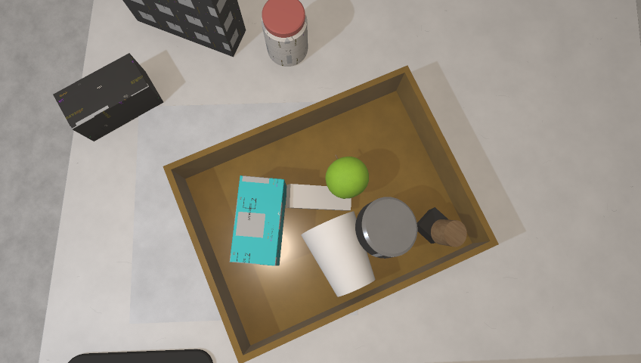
How far away does the jar seen at (285, 31) sit from the point where this was shot? Answer in a sentence.

Relative to the camera, the jar seen at (285, 31) sits at a depth of 642 mm.

From this vantage point, how far off is the cup seen at (340, 254)? Answer in a sentence.

By my estimate, the cup seen at (340, 254) is 608 mm from the camera.

i need the depth for the cylinder seen at (448, 232)
Answer in a sentence.

The z-distance from the camera to the cylinder seen at (448, 232) is 618 mm.

Which lies at the greater depth: pixel (1, 330) or the block seen at (314, 198)? Answer in a sentence.

Comparing how far pixel (1, 330) and the block seen at (314, 198) are from the camera, the farther is pixel (1, 330).

What's the depth to pixel (379, 138)? Answer in a sentence.

In camera coordinates, pixel (379, 138) has a depth of 724 mm.

How far does pixel (573, 261) lie from the point of view of this shot? Answer in a sentence.

Relative to the camera, pixel (573, 261) sits at a depth of 695 mm.

camera to pixel (500, 334) distance pls
Answer in a sentence.

Pixel (500, 334) has a depth from the camera of 673 mm.

If I'm looking through this camera, how far away is pixel (131, 81)? Answer in a sentence.

Pixel (131, 81) appears at a camera distance of 668 mm.

